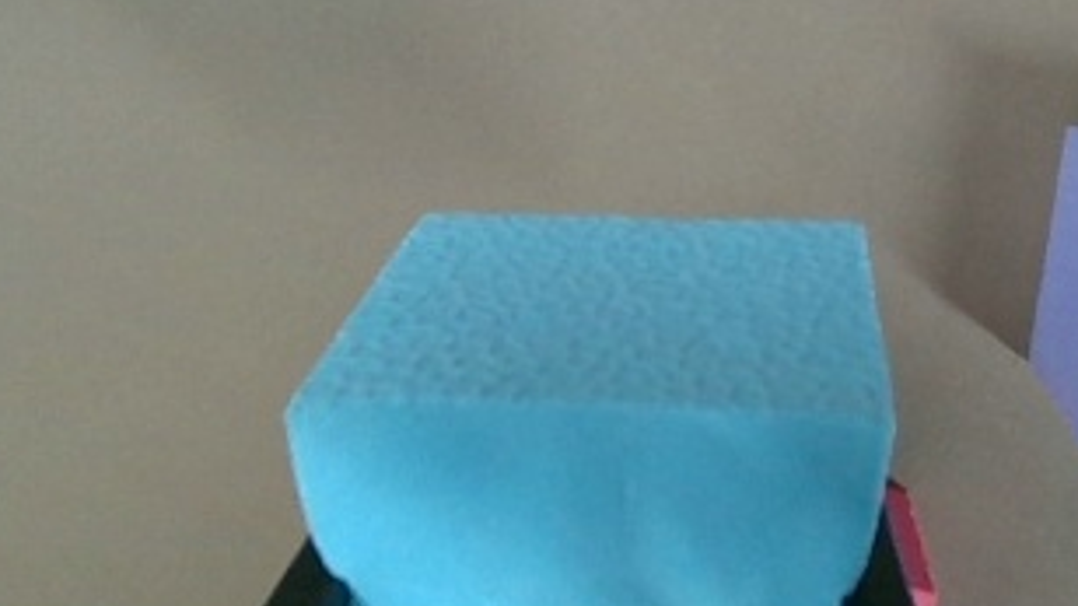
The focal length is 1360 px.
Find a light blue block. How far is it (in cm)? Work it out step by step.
Position in the image: (589, 443)
Edge pixels: (341, 574), (855, 574)
Size in the image = 855 - 341 = 514 px
Physical size: about 5.2 cm
Distance from the camera = focal length * physical size / size in the image = 1360 * 5.2 / 514 = 13.8 cm
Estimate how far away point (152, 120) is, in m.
0.34
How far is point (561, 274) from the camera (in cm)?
16.1
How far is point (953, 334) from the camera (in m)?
0.34
